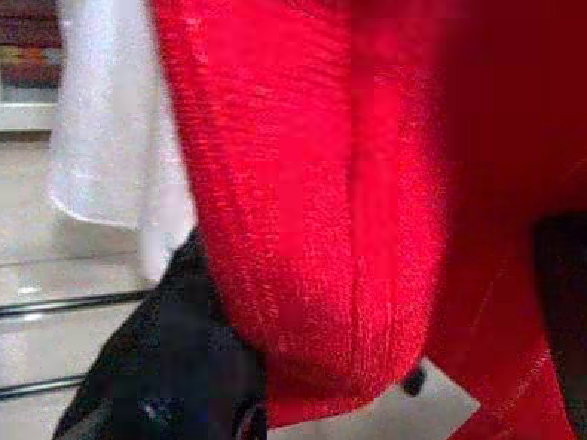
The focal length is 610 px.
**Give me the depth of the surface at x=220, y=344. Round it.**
approximately 0.06 m

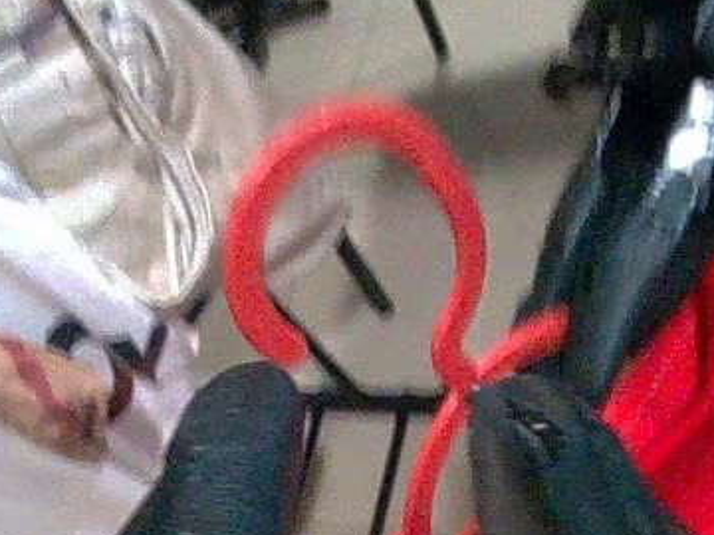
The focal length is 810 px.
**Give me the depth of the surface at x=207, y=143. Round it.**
approximately 0.76 m

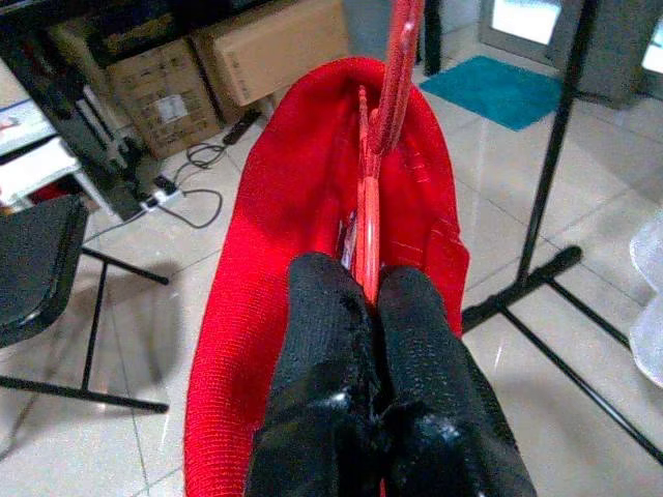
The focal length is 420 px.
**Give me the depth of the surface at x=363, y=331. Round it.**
approximately 0.07 m

